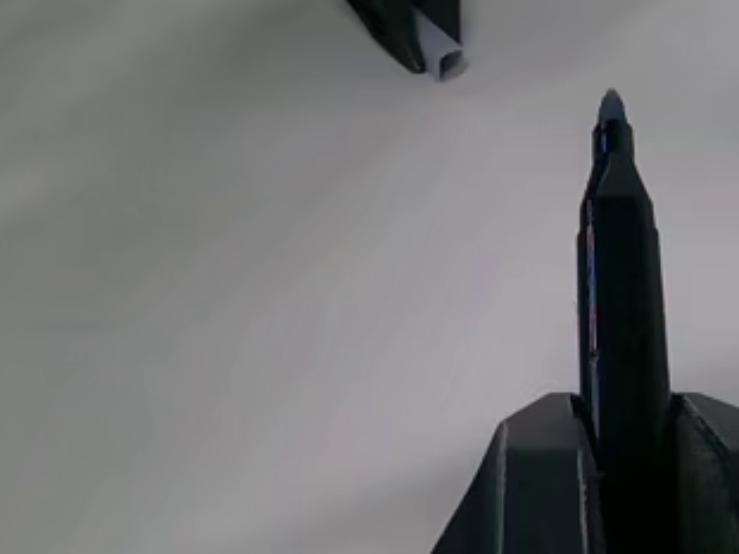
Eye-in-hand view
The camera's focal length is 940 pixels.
- the thin black marker at 619,262 z distance from camera: 10 centimeters.
- the thin black marker at 619,262 to the surface at 398,63 straight line: 23 centimeters.
- the surface at 557,524 depth from viewpoint: 7 centimeters.
- camera depth of the cap at 443,55: 30 centimeters.
- the surface at 633,393 distance from viewpoint: 9 centimeters.
